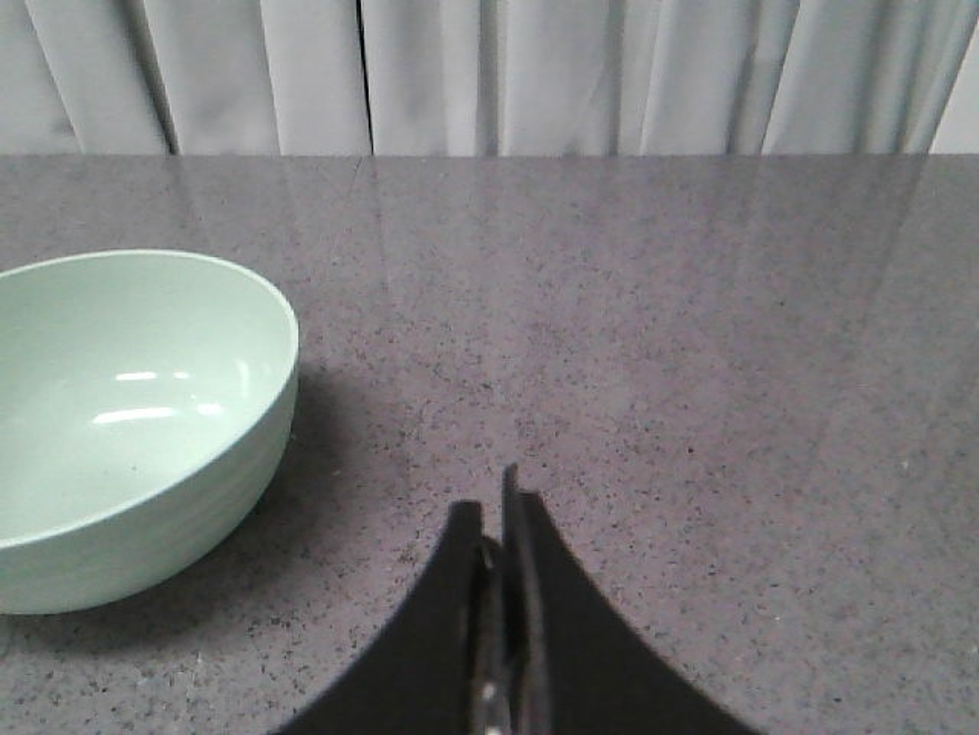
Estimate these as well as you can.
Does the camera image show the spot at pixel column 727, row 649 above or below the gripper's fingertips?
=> below
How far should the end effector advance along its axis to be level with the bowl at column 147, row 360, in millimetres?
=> around 292 millimetres
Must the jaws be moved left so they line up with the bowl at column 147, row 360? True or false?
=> true
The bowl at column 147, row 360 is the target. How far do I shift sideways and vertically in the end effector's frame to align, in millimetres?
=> 192 millimetres to the left, then 82 millimetres down
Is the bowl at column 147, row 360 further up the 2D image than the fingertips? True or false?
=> true
